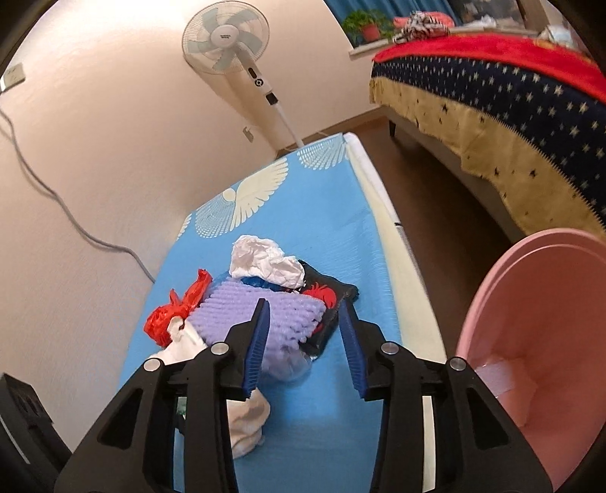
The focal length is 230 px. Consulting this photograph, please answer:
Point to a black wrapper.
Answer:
(325,299)

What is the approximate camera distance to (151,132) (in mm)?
523

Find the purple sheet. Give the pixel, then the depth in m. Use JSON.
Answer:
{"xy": [289, 314], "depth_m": 0.164}

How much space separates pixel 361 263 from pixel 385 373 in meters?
0.14

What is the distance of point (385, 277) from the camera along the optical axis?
18.2 centimetres

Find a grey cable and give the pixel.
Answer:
(57,197)

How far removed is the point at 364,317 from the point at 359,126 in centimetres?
150.2

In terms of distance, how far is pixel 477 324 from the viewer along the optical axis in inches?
5.25

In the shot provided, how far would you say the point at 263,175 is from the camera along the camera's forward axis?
480 millimetres

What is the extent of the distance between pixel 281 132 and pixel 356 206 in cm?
134.6

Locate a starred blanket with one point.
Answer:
(492, 98)

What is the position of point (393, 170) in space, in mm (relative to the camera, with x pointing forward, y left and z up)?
(908, -389, 340)

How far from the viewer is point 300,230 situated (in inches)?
11.56

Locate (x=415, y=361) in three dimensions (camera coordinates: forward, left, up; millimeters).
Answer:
(68, -40, -39)

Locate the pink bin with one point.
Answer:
(537, 341)

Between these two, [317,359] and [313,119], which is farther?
[313,119]

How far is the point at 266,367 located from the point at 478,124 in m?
0.45

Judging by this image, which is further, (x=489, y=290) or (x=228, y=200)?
(x=228, y=200)

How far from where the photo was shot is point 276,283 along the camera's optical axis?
8.83 inches

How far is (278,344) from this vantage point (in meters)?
0.15

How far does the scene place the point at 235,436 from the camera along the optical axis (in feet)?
0.41

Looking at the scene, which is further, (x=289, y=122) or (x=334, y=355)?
(x=289, y=122)
